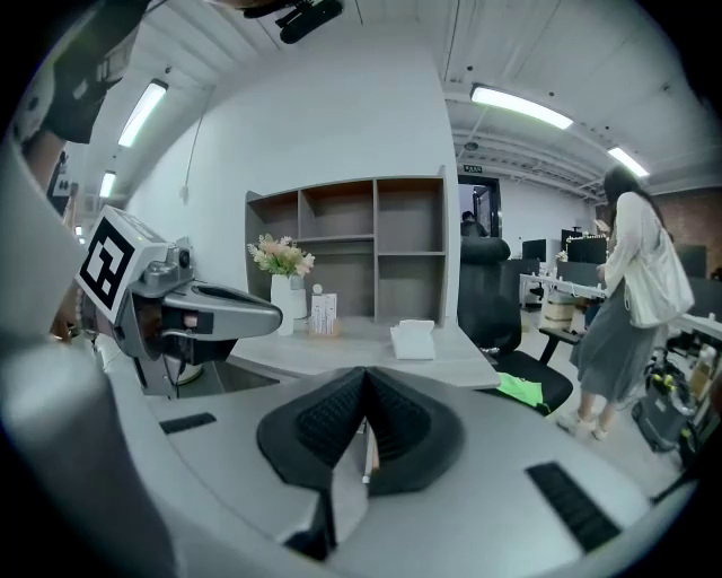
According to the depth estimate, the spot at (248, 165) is 768 mm from the camera.
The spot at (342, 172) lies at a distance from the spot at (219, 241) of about 892 mm.
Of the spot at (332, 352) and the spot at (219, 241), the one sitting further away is the spot at (219, 241).
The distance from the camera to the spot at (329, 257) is 770 mm.
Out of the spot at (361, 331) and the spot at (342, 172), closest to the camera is the spot at (361, 331).
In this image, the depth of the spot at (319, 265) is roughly 786 mm.
